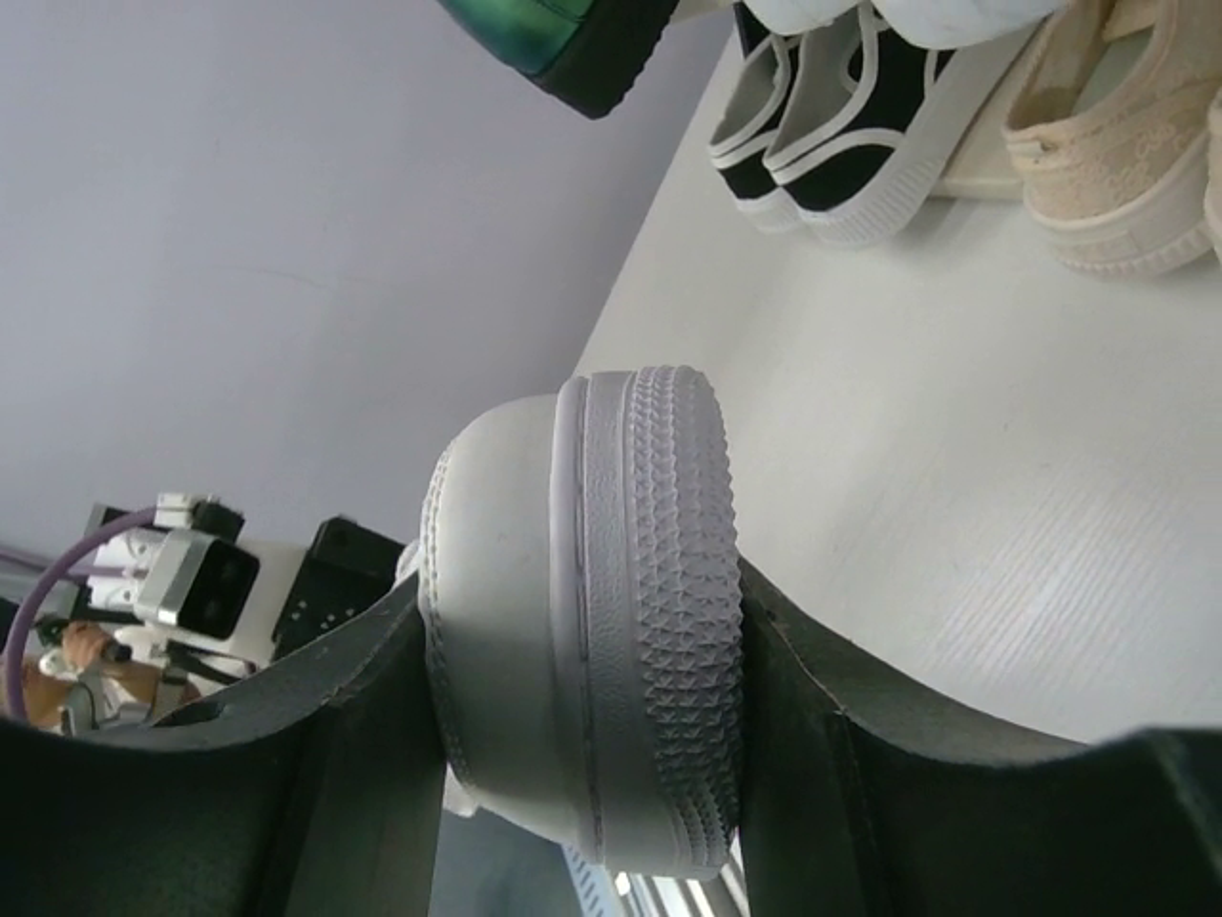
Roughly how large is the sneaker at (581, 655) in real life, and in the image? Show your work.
Actual size ~ 7.6 cm
Edges: (575, 379), (586, 858)
Size in pixels = sqrt((586 - 575)**2 + (858 - 379)**2) = 479 px
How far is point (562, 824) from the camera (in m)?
0.115
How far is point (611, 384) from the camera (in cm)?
12.2
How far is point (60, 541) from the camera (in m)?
0.864
